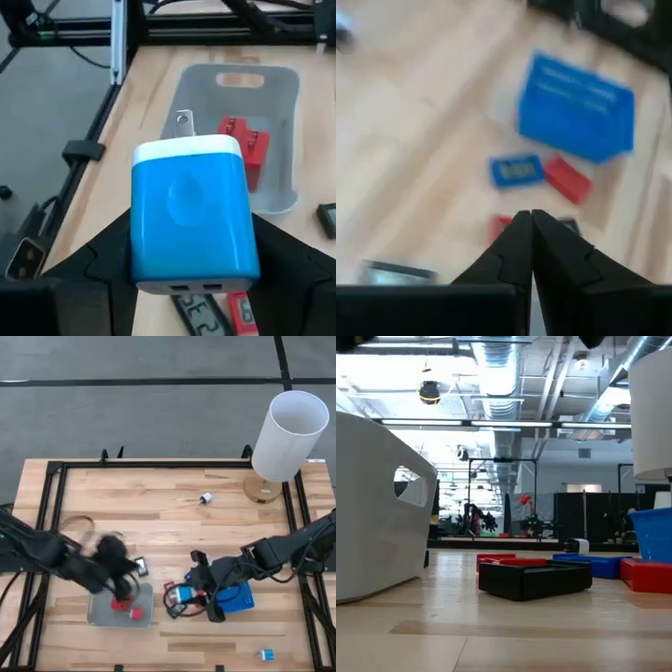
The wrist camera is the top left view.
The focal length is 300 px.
Measured across, the blue charger near (191, 217) comes to 0.032 m.
In real life, the blue charger near (191, 217) is about 0.045 m long.
